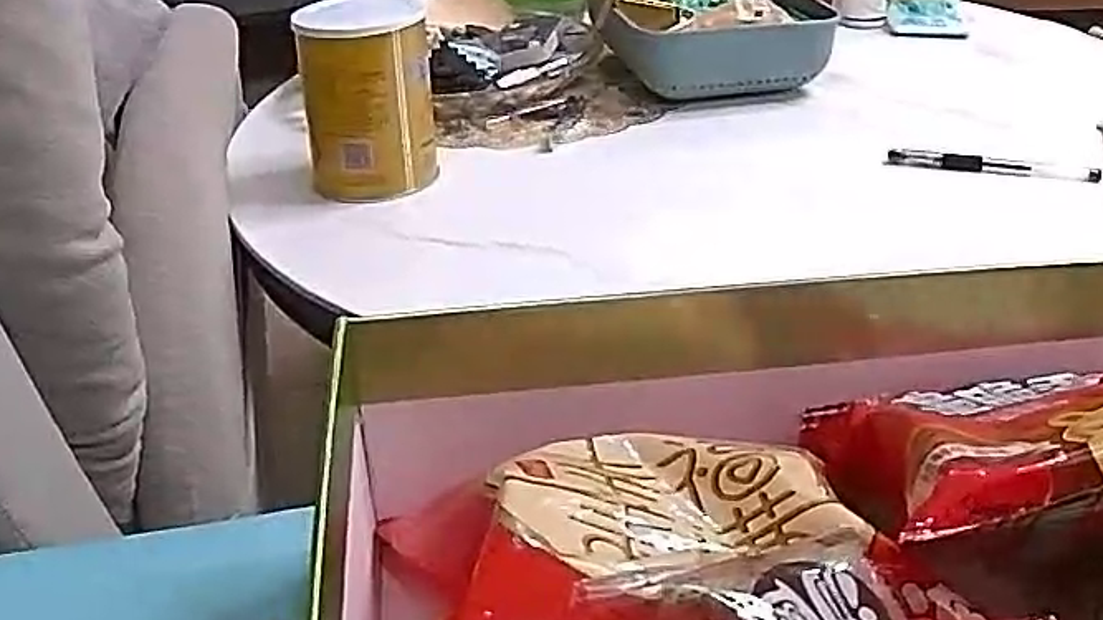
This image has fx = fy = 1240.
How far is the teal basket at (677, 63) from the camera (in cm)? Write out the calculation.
Physical size ≈ 16.2 cm
Edges: (617, 57), (837, 28)
Size in pixels = √((837 − 617)² + (57 − 28)²) = 222 px
Distance from the camera = focal length × physical size ÷ size in pixels = 1240 × 16.2 ÷ 222 = 90.5 cm
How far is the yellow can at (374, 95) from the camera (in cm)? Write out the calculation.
Physical size ≈ 7.7 cm
Edges: (306, 105), (430, 88)
Size in pixels = √((430 − 306)² + (105 − 88)²) = 125 px
Distance from the camera = focal length × physical size ÷ size in pixels = 1240 × 7.7 ÷ 125 = 76.4 cm
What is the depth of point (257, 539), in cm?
32.3
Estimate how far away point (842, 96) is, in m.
0.89
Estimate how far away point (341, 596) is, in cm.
22.1
